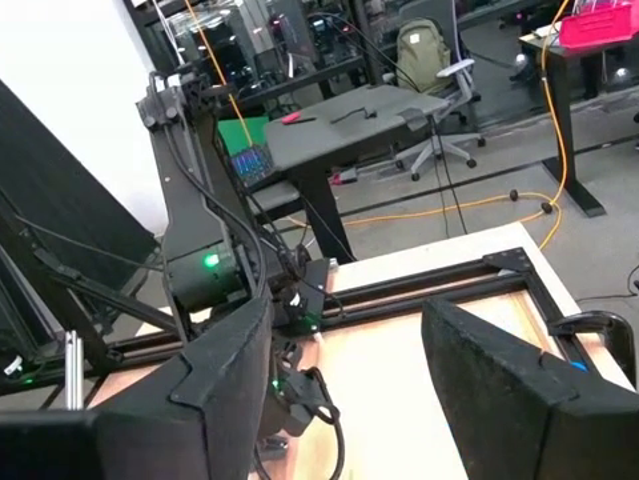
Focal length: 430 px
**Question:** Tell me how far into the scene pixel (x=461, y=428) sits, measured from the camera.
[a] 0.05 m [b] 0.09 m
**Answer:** [b]

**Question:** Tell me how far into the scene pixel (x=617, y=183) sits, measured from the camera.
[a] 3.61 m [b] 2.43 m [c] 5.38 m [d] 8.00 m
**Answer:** [b]

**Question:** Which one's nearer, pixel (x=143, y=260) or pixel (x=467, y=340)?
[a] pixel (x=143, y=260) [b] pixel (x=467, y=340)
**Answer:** [b]

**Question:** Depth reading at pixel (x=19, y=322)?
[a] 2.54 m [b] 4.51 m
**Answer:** [a]

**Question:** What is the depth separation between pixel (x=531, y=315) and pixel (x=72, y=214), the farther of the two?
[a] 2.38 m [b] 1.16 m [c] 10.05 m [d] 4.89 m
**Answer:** [a]

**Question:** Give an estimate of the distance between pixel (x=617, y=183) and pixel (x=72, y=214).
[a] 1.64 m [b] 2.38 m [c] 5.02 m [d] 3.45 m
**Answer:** [d]

